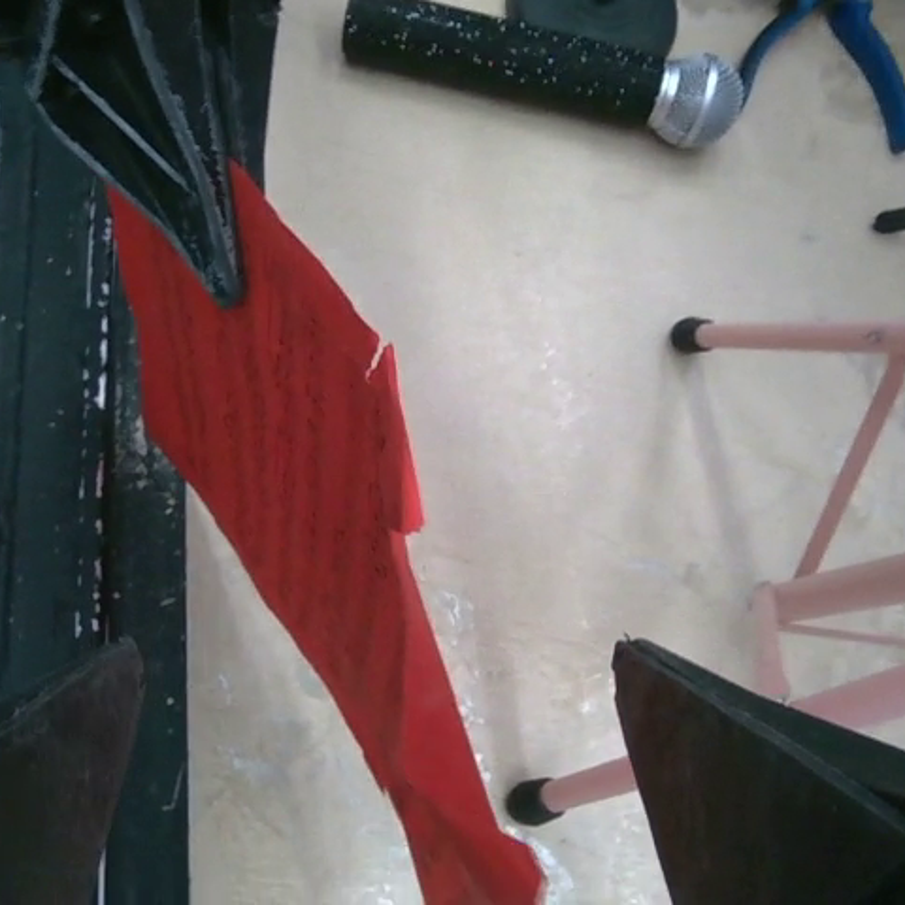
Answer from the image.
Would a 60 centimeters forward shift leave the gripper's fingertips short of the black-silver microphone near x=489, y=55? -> no
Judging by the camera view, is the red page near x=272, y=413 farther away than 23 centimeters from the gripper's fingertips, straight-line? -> no
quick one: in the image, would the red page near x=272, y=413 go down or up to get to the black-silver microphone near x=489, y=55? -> up
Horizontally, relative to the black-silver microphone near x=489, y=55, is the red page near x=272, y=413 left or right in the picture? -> left
